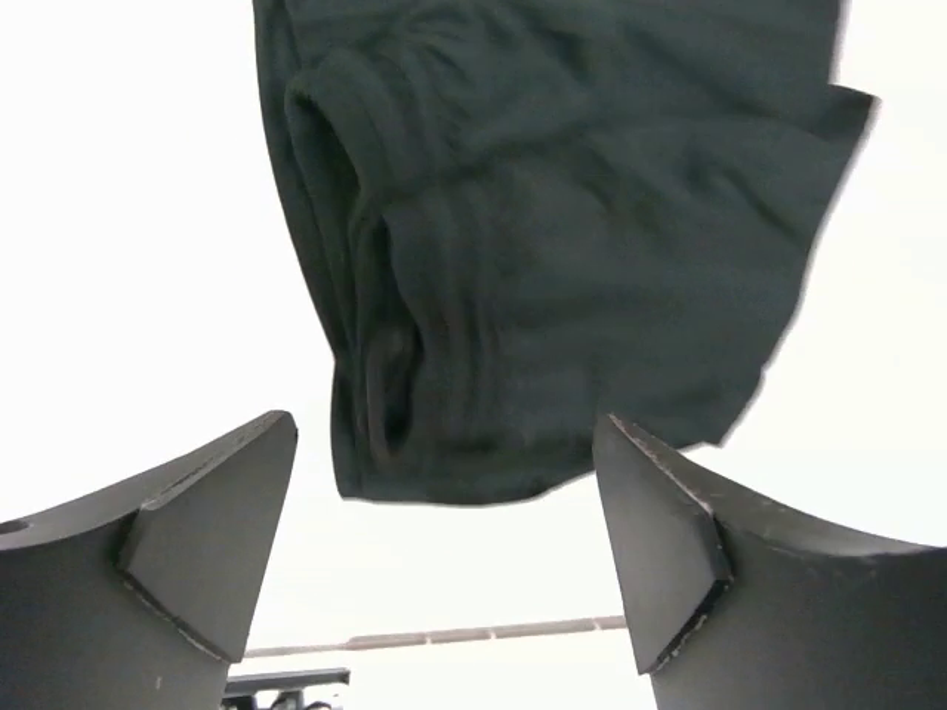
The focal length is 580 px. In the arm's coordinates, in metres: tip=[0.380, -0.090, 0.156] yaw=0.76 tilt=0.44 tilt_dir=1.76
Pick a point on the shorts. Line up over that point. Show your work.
Shorts: at (563, 222)
Where the gripper would land: (377, 244)
Gap right in the picture: about 0.080 m
Gap up in the picture: about 0.013 m
Picture right, in the arm's axes = (cos(yaw), sin(yaw)) = (cos(0.76), sin(0.76)) = (0.725, 0.689)
Picture up, in the arm's axes = (-sin(yaw), cos(yaw)) = (-0.689, 0.725)
Move = gap right * picture right + gap up * picture up = 0.080 * (0.725, 0.689) + 0.013 * (-0.689, 0.725) = (0.049, 0.065) m
Target = tip + move = (0.380, -0.090) + (0.049, 0.065) = (0.429, -0.025) m
Length of the move = sqrt(0.049^2 + 0.065^2) = 0.081 m
Already lined up (within 0.02 m)? 0.081 >= 0.02, so no
